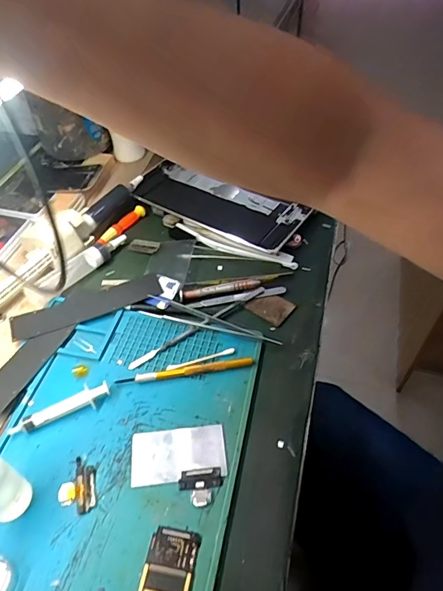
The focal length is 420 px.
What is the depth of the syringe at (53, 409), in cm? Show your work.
Edge pixels: (8, 431), (110, 392)
Physical size across the view ≈ 10.1 cm
Size in pixels = √((110 − 8)² + (431 − 392)²) = 109 px
Distance = focal length × physical size ÷ size in pixels = 420 × 10.1 ÷ 109 = 38.9 cm
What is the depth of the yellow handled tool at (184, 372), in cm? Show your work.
Edge pixels: (114, 382), (255, 360)
Physical size across the view ≈ 14.2 cm
Size in pixels = √((255 − 114)² + (382 − 360)²) = 143 px
Distance = focal length × physical size ÷ size in pixels = 420 × 14.2 ÷ 143 = 41.7 cm
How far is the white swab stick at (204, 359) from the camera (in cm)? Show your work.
Edge pixels: (166, 369), (235, 350)
Physical size across the view ≈ 7.3 cm
Size in pixels = √((235 − 166)² + (369 − 350)²) = 72 px
Distance = focal length × physical size ÷ size in pixels = 420 × 7.3 ÷ 72 = 42.6 cm
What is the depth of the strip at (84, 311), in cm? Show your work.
Edge pixels: (10, 329), (158, 279)
Physical size across the view ≈ 17.5 cm
Size in pixels = √((158 − 10)² + (329 − 279)²) = 156 px
Distance = focal length × physical size ÷ size in pixels = 420 × 17.5 ÷ 156 = 47.1 cm
